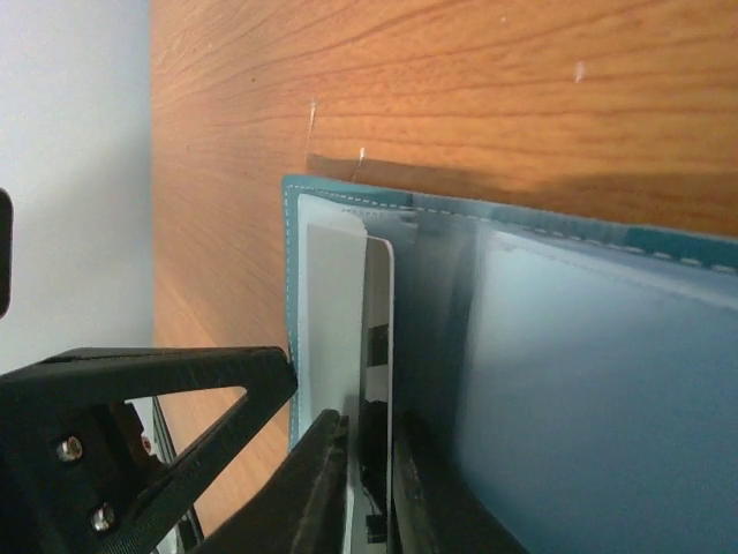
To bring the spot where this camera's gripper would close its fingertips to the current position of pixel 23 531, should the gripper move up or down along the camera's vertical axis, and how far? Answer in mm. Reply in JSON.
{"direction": "down", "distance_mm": 31}

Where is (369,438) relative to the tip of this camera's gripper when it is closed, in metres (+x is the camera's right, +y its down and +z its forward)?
(-0.001, -0.001, -0.007)

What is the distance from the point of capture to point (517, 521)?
78mm

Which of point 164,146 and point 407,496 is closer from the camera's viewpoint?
point 407,496

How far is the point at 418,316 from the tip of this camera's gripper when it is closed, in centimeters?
2.5

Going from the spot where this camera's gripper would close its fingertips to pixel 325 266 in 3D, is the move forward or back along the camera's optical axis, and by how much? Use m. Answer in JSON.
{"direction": "forward", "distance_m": 0.023}

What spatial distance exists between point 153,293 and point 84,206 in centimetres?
12.1

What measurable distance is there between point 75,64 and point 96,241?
0.173m

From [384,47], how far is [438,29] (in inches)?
0.73

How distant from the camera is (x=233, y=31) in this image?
7.58 inches

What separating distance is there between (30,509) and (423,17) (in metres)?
0.148

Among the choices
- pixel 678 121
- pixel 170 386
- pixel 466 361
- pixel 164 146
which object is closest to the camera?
pixel 678 121

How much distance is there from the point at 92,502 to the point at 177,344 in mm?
240

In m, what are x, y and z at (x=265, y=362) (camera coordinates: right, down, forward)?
(-0.032, 0.028, 0.141)

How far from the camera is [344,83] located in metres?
0.117

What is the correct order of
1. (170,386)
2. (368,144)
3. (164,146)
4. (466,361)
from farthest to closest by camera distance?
(164,146) → (170,386) → (368,144) → (466,361)

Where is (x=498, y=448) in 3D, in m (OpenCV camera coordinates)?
(0.023, 0.031, 0.079)

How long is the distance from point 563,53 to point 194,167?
246 mm

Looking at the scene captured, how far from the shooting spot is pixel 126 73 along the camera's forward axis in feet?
1.466

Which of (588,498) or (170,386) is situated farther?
(170,386)

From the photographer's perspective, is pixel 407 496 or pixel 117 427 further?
pixel 117 427

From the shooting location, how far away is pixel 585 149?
0.063 metres

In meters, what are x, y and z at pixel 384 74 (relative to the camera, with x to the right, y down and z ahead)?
(0.004, -0.046, 0.102)

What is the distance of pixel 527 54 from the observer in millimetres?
70

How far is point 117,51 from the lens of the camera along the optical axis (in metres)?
0.438

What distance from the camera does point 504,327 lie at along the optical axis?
7.6 centimetres

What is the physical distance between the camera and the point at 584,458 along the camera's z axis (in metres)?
0.065
